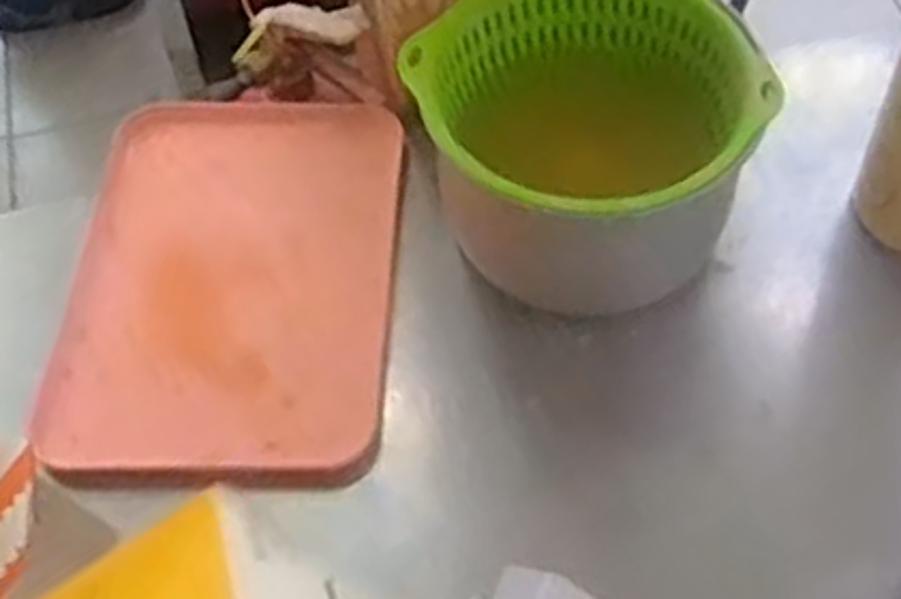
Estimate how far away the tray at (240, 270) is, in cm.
84.7
